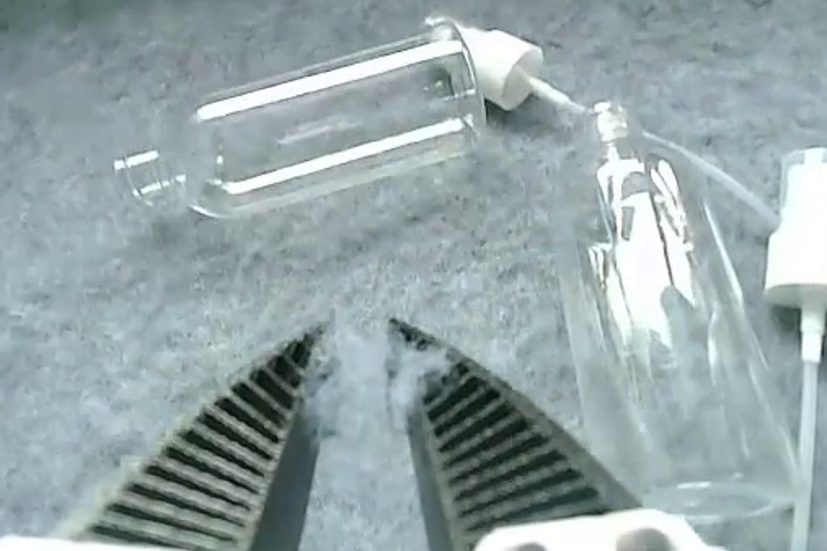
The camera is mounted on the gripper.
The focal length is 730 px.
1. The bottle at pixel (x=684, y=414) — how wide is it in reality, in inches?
About 2.0 in, judging by the image.
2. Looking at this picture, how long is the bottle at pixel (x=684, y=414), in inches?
Maybe 4.8 in.
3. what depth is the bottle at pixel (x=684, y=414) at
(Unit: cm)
Maybe 16.1 cm.
